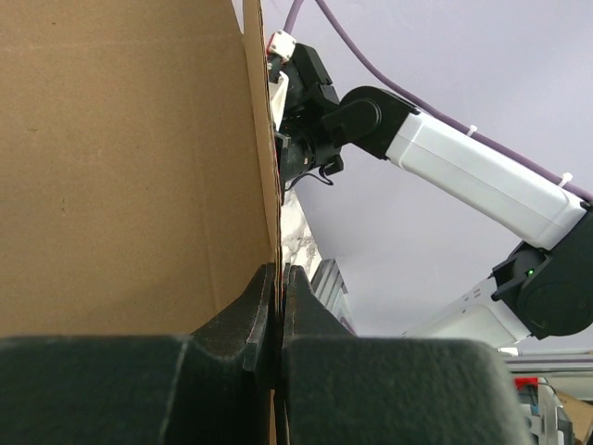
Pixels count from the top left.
Query: What depth would a depth sensor at the camera report for the surface at [102, 262], in meters?
Result: The surface at [102, 262] sits 0.147 m from the camera.
Query: What's the length of the vector from the surface at [353, 170] to the surface at [67, 207], in meters?
Result: The real-world distance between the surface at [353, 170] and the surface at [67, 207] is approximately 0.571 m.
Query: How far into the scene is the surface at [260, 188], counting from the camera, in meters?
Result: The surface at [260, 188] sits 0.151 m from the camera.
